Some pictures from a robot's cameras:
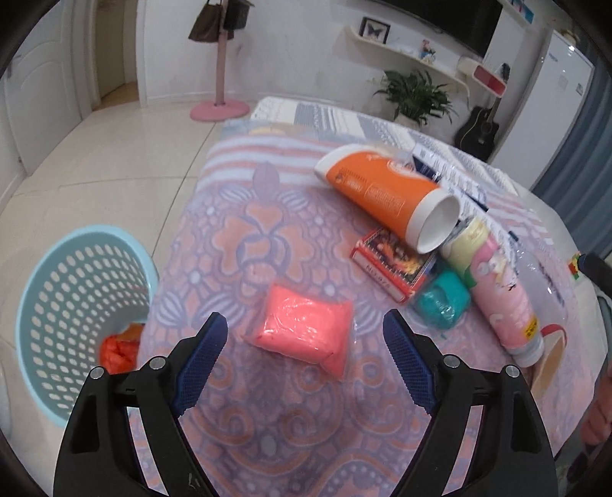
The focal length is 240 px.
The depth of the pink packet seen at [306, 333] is 120 mm.
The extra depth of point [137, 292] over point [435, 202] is 187 mm.
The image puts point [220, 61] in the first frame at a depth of 918 mm.
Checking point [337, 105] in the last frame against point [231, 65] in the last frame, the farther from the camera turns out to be point [337, 105] in the last frame.
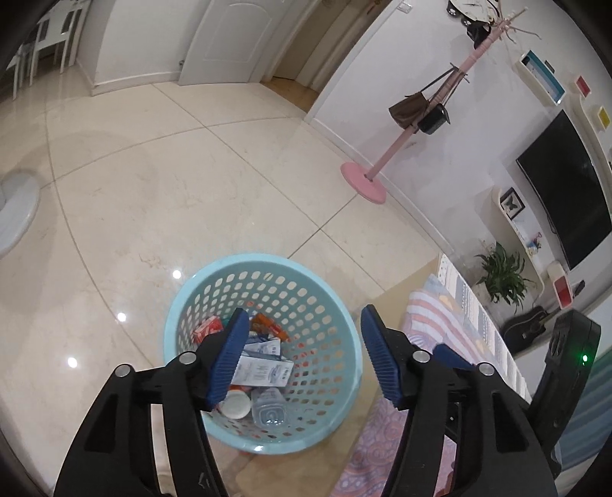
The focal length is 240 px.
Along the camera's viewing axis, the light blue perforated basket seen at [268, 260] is 336 mm out.
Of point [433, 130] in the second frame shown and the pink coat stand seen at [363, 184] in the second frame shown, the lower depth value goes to point [433, 130] in the second frame shown.
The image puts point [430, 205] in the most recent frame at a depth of 1539 mm.
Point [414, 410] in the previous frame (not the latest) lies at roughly 120 mm from the camera.
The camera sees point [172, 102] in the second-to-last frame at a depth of 1227 mm.
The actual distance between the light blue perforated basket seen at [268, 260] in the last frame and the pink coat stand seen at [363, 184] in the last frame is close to 1251 mm.
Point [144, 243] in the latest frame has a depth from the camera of 563 mm.
